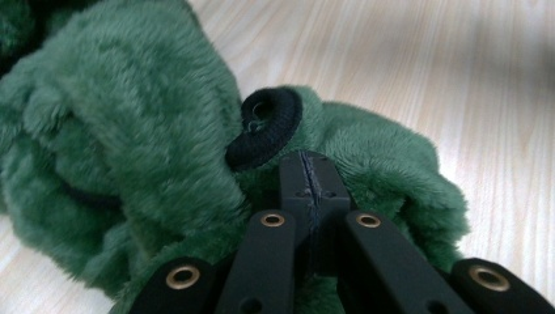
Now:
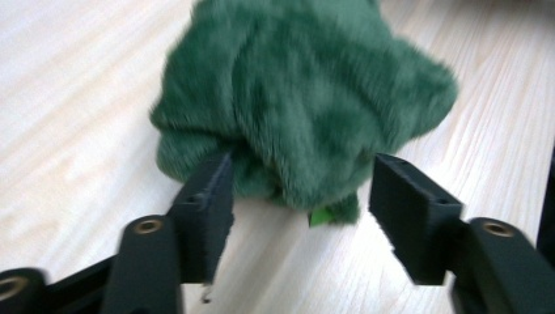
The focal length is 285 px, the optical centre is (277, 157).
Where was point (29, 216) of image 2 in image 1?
out of view
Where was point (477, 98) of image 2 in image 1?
[536, 198]
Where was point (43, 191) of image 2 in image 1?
out of view
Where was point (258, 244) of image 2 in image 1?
out of view
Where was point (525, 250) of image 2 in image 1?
on the gripper
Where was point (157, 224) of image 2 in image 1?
on the gripper
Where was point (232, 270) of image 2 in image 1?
out of view
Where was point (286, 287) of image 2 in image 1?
out of view
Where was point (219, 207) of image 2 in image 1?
on the gripper
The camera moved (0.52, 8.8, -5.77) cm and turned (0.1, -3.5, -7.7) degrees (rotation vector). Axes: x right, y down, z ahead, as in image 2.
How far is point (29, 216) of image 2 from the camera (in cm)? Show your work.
In image 1: out of view, so can't triangulate
Depth by eye ≈ 14.8 cm
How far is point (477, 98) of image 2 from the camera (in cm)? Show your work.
In image 1: (536, 198)
Lens distortion: small
With the camera's turn undone = (536, 198) rotated by (-0.1, 3.5, 7.7) degrees = (561, 239)
Shift in y = 239 - 98 = 141 px
Pixels from centre = 239 - 157 = 82 px
Depth = (focal length × move down - pixels from centre × move ahead) / shift = (285 × 8.8 - 82 × (-5.77)) / 141 = (2508 - (-473.14)) / 141 = 2981.14 / 141 = 21.1 cm
